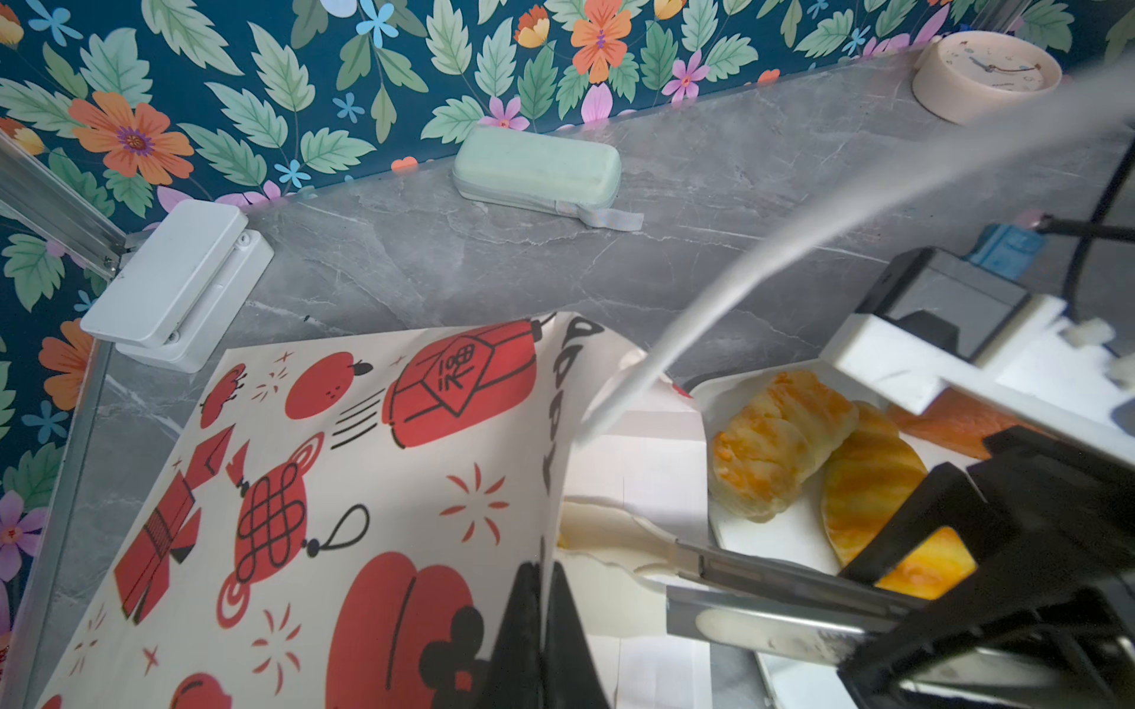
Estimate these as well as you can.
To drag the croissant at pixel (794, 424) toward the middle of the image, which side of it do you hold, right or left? Left
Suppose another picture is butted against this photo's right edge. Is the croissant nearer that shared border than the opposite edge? Yes
